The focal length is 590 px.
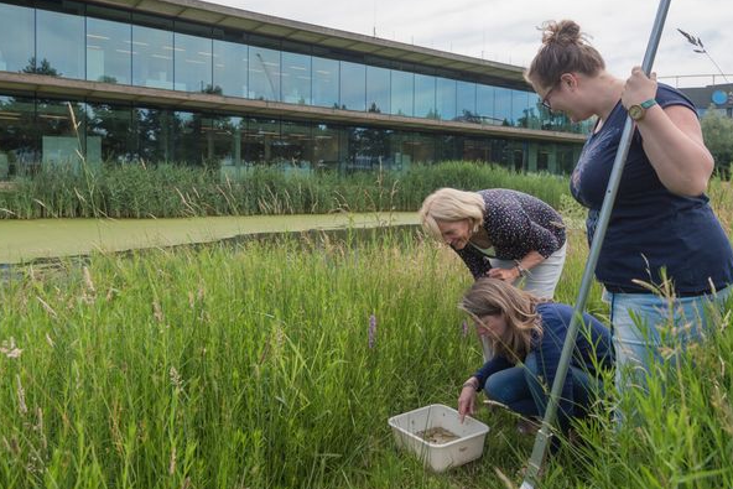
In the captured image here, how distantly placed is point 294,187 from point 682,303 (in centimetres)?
1209

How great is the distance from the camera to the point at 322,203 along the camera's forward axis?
535 inches

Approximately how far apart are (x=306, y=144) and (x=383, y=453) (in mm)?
18958

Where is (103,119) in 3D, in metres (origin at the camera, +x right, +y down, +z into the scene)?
(-7.56, -3.60, 16.90)

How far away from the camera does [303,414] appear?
2.27m

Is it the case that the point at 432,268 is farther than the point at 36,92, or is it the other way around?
the point at 36,92

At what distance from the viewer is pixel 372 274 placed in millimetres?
3672

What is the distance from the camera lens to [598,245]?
178 centimetres

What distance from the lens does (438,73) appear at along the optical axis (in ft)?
78.8

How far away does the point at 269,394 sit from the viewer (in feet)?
7.19

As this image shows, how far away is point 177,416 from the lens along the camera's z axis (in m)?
1.89

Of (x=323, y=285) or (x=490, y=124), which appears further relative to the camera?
(x=490, y=124)

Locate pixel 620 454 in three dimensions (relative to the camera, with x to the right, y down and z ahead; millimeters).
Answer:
(665, 550, 1562)

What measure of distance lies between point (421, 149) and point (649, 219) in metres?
22.2

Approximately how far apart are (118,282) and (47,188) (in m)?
8.53

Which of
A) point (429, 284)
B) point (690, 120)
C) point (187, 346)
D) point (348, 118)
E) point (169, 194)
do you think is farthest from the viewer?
point (348, 118)

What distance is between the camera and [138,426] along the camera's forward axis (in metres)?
1.80

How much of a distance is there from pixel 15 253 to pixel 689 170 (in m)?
7.07

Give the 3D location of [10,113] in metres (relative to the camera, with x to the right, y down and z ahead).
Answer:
(-9.38, -3.46, 15.49)

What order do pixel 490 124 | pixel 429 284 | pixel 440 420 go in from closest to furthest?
pixel 440 420
pixel 429 284
pixel 490 124

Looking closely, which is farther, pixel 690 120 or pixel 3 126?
pixel 3 126

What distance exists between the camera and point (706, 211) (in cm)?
202

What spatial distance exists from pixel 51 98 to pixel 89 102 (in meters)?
0.98
